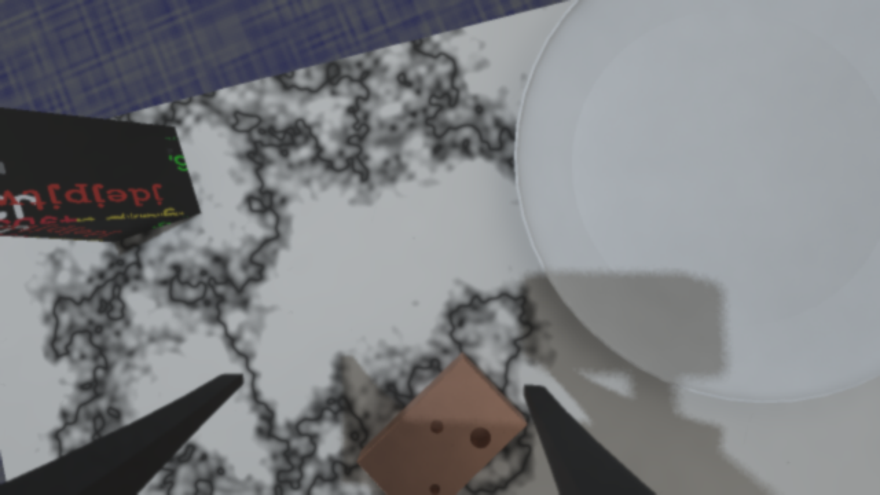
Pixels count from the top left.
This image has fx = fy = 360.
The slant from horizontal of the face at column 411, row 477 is 0 deg.
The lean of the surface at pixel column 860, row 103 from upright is 90 deg.
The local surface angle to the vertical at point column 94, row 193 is 35 deg.
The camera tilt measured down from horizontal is 88 deg.
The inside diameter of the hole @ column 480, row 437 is 1cm.
